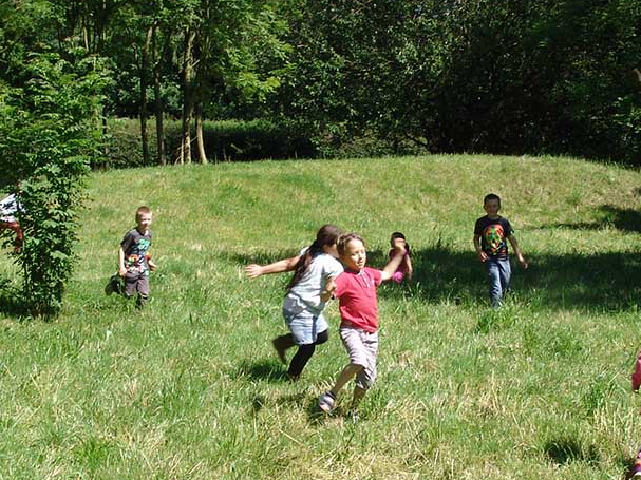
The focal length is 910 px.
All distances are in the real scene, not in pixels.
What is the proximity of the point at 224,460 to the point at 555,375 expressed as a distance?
12.1 ft

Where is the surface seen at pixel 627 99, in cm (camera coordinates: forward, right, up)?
(2749, 932, 426)

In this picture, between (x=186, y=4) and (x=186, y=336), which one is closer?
(x=186, y=336)

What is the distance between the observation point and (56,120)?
9985mm

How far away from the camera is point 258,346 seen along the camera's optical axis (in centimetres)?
934

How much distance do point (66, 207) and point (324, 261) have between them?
4064mm

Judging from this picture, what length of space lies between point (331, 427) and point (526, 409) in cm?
168

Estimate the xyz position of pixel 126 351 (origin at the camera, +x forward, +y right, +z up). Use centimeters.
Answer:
(890, -190, -110)

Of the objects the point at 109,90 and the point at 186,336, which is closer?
the point at 186,336

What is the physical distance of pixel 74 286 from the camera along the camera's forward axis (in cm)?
1290

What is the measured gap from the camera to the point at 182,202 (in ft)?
78.4

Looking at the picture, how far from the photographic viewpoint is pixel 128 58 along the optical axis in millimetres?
33036

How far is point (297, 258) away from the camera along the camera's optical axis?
8.06 metres

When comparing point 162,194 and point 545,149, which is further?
point 545,149

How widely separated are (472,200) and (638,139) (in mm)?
11192

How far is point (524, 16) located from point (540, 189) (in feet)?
40.2

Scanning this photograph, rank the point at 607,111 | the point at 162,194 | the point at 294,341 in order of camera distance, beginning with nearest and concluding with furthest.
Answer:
1. the point at 294,341
2. the point at 162,194
3. the point at 607,111

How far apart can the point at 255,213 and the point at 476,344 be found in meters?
14.6

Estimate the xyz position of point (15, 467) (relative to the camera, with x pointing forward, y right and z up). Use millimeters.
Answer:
(5851, -1966, -1470)

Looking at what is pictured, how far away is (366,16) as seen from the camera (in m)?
38.9

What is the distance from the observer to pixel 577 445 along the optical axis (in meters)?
6.64

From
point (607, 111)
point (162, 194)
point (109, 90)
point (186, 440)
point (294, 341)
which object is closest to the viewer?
point (186, 440)

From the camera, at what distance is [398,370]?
8.46 metres
